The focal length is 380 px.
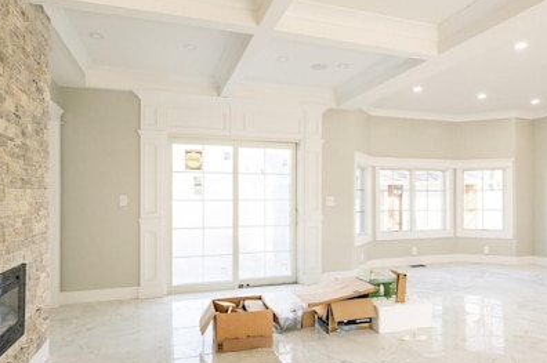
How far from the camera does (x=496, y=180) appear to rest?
688 centimetres

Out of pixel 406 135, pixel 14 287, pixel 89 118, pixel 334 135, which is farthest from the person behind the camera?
pixel 406 135

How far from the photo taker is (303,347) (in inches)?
122

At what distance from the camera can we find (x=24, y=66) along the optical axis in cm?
262

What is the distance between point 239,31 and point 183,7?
1.54ft

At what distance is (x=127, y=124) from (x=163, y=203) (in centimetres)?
106

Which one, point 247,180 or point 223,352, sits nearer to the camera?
point 223,352

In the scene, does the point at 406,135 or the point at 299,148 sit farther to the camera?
the point at 406,135

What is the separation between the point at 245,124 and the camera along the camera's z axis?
5219 mm

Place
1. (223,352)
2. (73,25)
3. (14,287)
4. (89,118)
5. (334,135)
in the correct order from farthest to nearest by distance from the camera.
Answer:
(334,135)
(89,118)
(73,25)
(223,352)
(14,287)

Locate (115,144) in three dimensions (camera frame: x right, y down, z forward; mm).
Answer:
(-1931, -449, 4765)

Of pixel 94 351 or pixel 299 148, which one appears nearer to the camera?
pixel 94 351

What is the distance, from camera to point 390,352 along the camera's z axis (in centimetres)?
295

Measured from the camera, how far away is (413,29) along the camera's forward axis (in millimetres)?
3534

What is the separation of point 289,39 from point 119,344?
3026 mm

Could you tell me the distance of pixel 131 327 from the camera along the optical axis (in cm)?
367

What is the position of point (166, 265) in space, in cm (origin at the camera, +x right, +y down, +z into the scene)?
(-136, 109, 487)

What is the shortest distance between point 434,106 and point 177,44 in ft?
14.6

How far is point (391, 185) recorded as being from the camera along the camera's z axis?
6.83 meters

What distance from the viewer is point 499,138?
6.79 metres

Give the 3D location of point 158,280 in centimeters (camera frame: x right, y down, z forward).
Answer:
(-146, 127, 482)

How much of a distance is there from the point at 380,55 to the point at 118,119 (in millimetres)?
3189

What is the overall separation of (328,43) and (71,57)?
2537mm
